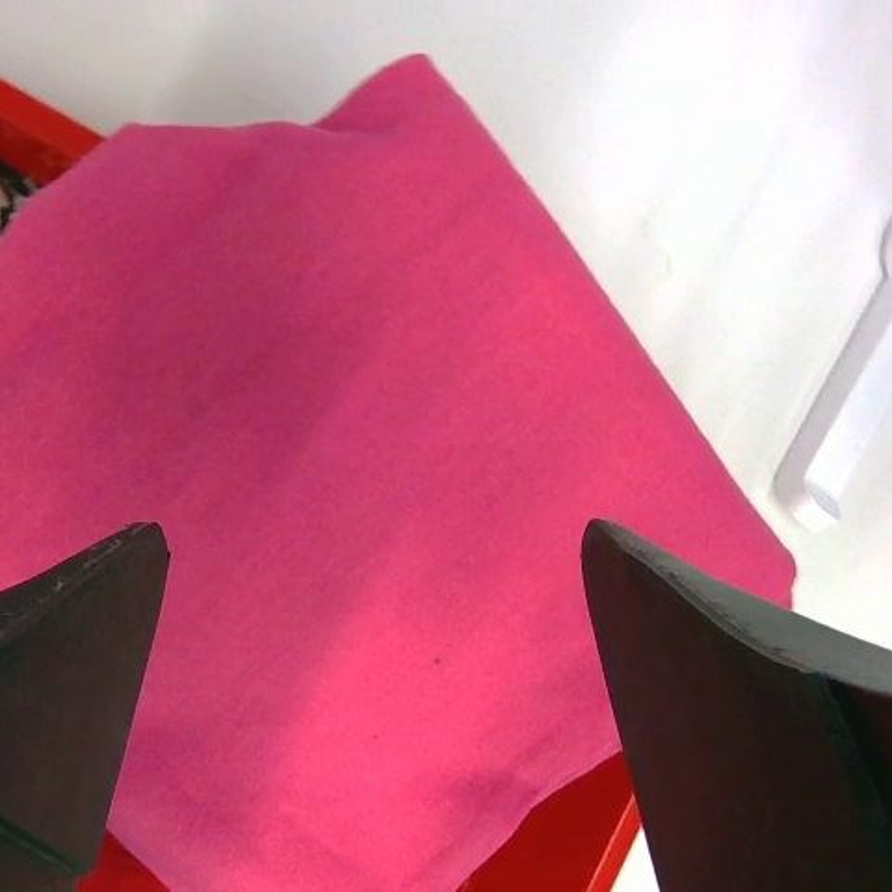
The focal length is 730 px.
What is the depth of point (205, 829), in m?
0.243
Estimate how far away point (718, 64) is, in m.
0.403
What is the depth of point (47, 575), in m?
0.112
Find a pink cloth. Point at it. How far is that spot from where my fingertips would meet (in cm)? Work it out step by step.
Where the fingertips would meet: pixel (371, 540), depth ≈ 14.9 cm
Pink cloth: pixel (322, 348), depth ≈ 22.5 cm
Ahead = object depth − fingertip depth = 22.5 − 14.9 = 7.6 cm
Right of the fingertips ≈ -1.5 cm
Down from the fingertips ≈ -5.0 cm
Straight-line distance = √(ahead² + right² + down²) = √(7.6² + (-1.5)² + (-5.0)²) = 9.2 cm
